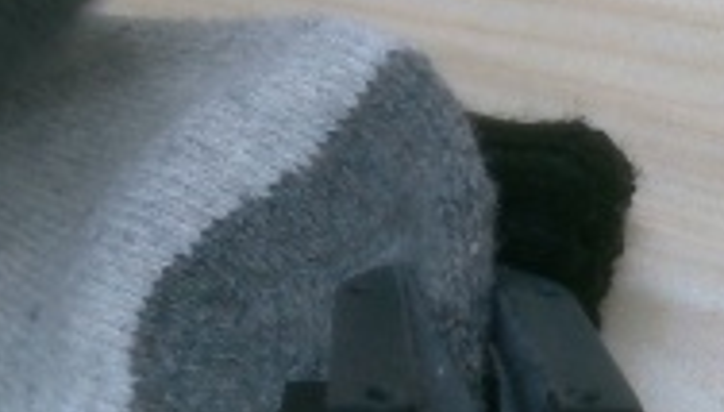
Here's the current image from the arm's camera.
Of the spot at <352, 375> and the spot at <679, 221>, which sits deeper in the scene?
the spot at <679, 221>

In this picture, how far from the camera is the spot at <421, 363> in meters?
roughly 0.090 meters

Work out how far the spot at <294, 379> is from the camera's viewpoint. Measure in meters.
roughly 0.099 meters

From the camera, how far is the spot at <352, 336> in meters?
roughly 0.087 meters

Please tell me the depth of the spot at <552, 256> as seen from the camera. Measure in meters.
roughly 0.123 meters

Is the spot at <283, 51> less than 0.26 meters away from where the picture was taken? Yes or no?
yes

